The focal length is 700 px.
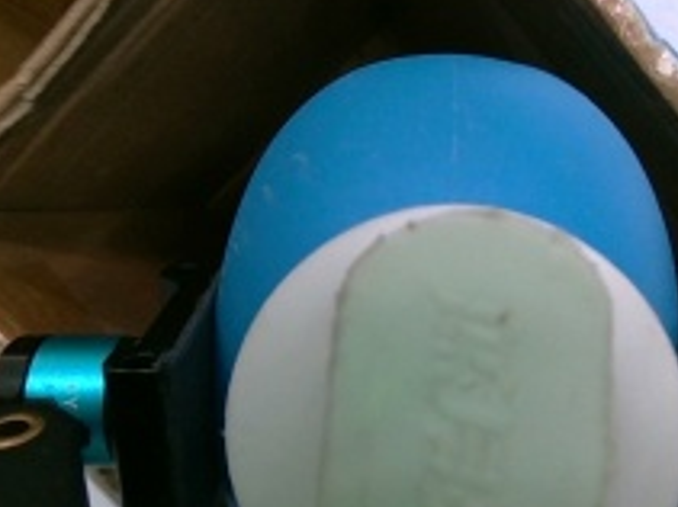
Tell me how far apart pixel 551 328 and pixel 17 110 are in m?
0.081

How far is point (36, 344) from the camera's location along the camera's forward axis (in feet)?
0.273

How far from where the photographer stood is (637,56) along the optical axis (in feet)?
0.301

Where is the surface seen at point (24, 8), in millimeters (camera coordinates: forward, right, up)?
(247, -108, 84)

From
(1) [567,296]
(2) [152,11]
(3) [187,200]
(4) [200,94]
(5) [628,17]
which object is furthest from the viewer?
(3) [187,200]

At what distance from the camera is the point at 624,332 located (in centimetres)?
6.4

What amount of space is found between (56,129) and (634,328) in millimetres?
96

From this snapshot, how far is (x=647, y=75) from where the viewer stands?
92 millimetres

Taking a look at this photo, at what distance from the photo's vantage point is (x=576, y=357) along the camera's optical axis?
6.3 cm

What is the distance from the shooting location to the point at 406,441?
0.064m

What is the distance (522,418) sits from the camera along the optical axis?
63 mm

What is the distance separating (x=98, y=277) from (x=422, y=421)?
10.4 cm

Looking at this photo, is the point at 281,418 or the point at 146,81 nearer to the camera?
the point at 281,418

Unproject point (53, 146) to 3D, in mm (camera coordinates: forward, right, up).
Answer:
(122, -49, 18)

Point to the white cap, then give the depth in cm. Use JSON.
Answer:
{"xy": [461, 431], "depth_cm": 6.4}

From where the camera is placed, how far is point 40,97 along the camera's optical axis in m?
0.104

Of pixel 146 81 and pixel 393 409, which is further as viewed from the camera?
pixel 146 81

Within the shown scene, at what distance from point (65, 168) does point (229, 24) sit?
0.042 meters
